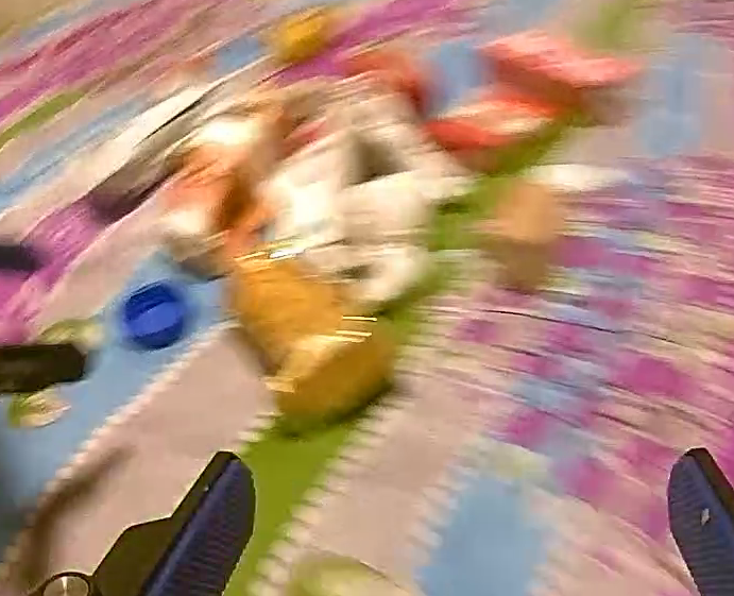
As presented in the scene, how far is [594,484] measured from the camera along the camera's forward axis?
9.31 inches

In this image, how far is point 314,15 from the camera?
63.0 centimetres

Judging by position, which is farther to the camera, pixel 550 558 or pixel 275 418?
pixel 275 418

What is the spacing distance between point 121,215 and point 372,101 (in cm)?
18.3

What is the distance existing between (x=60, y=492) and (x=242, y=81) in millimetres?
446

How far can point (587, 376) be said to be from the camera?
0.28 meters

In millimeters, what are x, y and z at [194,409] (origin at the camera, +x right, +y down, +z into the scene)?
(-80, 51, 293)

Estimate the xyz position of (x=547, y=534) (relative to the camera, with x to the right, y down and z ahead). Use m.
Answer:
(0.065, 0.088, 0.224)

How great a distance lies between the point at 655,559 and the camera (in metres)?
0.21

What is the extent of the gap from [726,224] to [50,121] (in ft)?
1.96

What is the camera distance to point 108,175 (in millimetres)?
412

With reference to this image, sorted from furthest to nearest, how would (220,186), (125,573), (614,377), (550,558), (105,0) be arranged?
(105,0)
(220,186)
(614,377)
(550,558)
(125,573)

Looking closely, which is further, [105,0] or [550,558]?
[105,0]

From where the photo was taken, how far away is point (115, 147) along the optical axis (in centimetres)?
42.2

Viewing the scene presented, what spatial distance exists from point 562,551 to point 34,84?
744 millimetres

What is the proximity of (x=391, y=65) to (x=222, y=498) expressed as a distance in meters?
0.41

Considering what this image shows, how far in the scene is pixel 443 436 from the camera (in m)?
0.27

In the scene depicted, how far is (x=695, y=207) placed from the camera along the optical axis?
0.37 m

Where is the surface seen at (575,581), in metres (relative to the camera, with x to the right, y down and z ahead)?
(0.071, 0.102, 0.208)

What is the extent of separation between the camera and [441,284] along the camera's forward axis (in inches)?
13.34

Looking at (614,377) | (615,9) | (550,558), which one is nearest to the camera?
(550,558)

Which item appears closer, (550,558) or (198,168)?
(550,558)

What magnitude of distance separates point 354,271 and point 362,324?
5.6 centimetres
